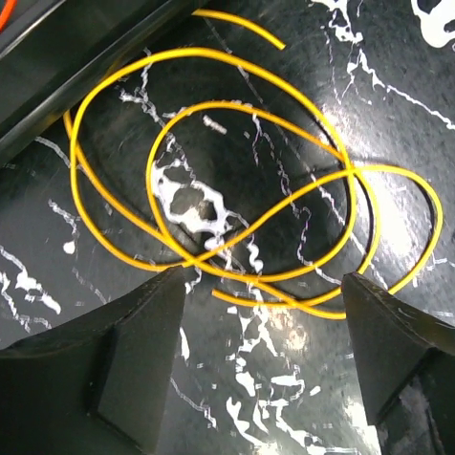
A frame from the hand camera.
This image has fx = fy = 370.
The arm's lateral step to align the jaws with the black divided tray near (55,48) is 65 millimeters to the left.
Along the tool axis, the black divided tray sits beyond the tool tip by 36 millimeters.
